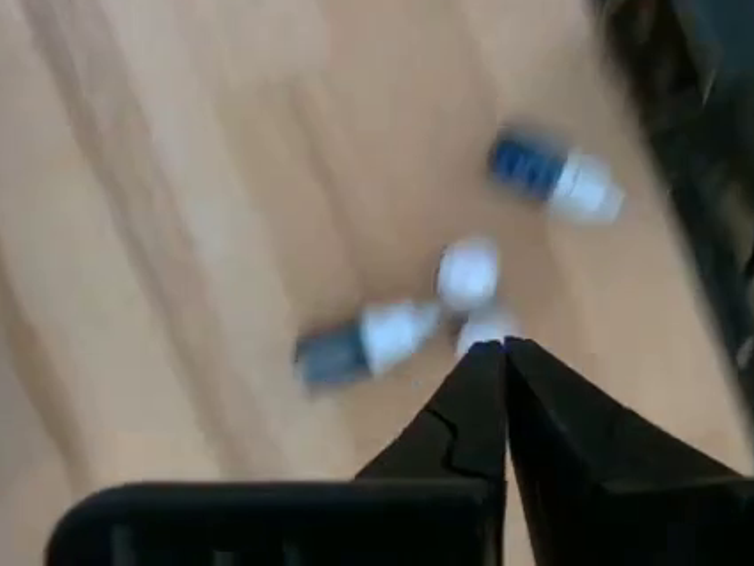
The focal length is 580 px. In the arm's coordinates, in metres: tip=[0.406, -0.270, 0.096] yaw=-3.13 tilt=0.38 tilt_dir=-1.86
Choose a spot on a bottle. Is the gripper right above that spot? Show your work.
Bottle: at (556, 176)
Going straight down, the gripper lands at: (446, 312)
Offset right in the picture ≈ 0.035 m
Offset up in the picture ≈ 0.045 m
Picture right, in the arm's axes = (cos(yaw), sin(yaw)) = (cos(-3.13), sin(-3.13)) = (-1.000, -0.012)
Picture up, in the arm's axes = (-sin(yaw), cos(yaw)) = (0.012, -1.000)
Move = offset right × picture right + offset up × picture up = 0.035 × (-1.000, -0.012) + 0.045 × (0.012, -1.000) = (-0.034, -0.045) m
New position = tip + move = (0.406, -0.270) + (-0.034, -0.045) = (0.372, -0.315) m
Distance to move = √((-0.034)² + (-0.045)²) = 0.056 m
Lined up (within 0.02 m)? 0.056 ≥ 0.02, so no
